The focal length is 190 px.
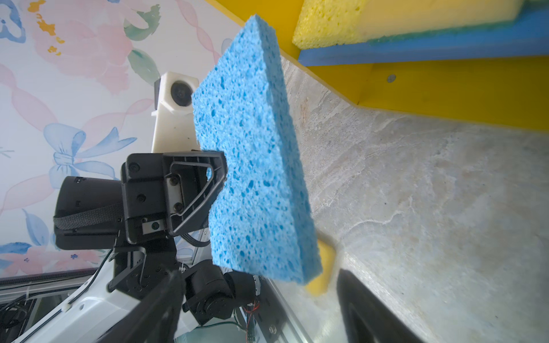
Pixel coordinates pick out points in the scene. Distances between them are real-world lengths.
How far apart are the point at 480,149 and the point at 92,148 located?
0.634m

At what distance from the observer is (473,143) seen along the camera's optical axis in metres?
0.191

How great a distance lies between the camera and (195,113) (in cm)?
14.5

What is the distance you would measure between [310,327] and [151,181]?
0.315 m

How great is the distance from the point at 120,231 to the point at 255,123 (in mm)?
205

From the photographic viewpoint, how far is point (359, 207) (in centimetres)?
26.8

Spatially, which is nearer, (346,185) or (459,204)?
(459,204)

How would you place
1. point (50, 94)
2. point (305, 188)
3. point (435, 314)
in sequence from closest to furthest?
point (305, 188) → point (435, 314) → point (50, 94)

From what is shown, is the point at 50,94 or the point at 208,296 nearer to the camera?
the point at 208,296

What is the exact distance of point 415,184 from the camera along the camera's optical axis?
22.2 centimetres

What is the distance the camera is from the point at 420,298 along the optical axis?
8.10 inches

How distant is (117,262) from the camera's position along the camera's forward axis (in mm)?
244

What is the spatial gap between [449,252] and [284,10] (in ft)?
0.899

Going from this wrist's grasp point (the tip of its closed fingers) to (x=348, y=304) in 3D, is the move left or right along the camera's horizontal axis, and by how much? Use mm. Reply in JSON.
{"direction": "right", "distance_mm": 39}

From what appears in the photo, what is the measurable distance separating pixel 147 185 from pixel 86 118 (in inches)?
14.84

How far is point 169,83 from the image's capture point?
17.4 centimetres

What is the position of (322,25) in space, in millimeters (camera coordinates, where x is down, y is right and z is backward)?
(-113, 52, -158)

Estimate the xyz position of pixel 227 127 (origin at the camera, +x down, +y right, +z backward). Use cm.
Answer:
(-2.4, -1.9, -11.3)

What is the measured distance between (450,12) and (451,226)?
0.627 feet

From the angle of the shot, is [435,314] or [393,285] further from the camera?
[393,285]

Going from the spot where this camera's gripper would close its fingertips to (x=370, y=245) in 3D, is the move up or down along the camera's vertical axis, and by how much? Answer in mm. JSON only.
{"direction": "down", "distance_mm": 40}

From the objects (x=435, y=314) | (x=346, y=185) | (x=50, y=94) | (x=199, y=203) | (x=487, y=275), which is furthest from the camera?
(x=50, y=94)

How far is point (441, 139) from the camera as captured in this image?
21.0 centimetres

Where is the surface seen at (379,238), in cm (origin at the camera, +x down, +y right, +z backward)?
(8.0, 15.1, -24.3)

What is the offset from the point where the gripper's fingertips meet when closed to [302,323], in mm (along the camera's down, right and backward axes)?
(184, 71, -221)

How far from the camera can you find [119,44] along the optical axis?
0.383m

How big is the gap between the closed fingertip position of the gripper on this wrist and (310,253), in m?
0.032
